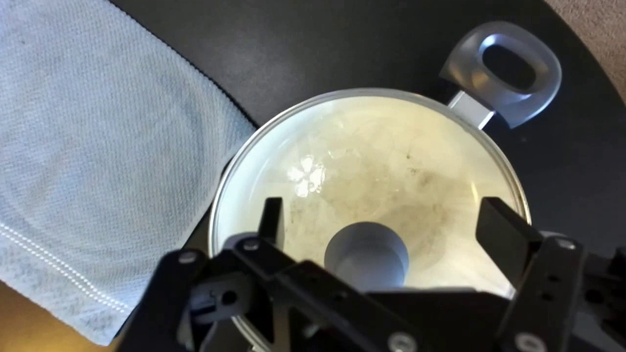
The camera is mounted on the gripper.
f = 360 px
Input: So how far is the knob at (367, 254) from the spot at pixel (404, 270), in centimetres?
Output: Just about 3.0 centimetres.
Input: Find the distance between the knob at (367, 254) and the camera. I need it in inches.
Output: It's about 10.2 inches away.
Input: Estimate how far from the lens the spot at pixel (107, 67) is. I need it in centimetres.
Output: Maybe 36.3 centimetres.
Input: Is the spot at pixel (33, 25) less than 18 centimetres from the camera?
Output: Nope
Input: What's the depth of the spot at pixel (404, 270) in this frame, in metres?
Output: Close to 0.262 metres.
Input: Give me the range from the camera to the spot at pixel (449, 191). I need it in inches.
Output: Its depth is about 14.1 inches.
